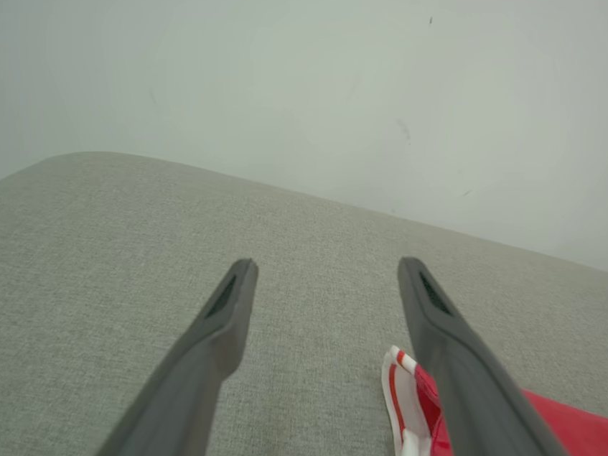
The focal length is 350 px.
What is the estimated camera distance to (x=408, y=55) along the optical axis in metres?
0.538

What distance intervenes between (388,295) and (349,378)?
0.287ft

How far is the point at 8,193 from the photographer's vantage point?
0.318 metres

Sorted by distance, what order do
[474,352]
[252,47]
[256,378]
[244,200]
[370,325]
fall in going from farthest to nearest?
1. [252,47]
2. [244,200]
3. [370,325]
4. [256,378]
5. [474,352]

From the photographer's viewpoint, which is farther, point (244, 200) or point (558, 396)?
point (244, 200)

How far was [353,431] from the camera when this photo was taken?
0.632 feet

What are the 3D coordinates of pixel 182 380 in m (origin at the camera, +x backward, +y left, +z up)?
(-0.065, 0.022, -0.027)

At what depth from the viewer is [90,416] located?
6.80 inches

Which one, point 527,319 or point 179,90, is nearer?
point 527,319

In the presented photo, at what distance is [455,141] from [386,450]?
1.799ft

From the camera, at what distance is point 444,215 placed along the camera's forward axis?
0.684 metres

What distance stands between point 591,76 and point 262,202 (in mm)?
586

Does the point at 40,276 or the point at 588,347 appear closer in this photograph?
the point at 40,276

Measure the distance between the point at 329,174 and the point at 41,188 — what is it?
432mm

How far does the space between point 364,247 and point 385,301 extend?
0.254ft

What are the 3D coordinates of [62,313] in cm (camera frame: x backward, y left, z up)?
(-21.3, 14.3, -5.1)

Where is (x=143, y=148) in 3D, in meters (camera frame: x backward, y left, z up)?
(-0.636, 0.290, 0.144)

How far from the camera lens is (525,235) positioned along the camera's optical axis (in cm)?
70.5

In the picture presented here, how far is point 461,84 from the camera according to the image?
1.833 feet

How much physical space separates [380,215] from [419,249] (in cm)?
8.0

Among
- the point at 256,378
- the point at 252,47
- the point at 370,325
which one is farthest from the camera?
the point at 252,47

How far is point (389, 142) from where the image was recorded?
61.2 centimetres

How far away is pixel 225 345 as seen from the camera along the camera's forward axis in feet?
0.253
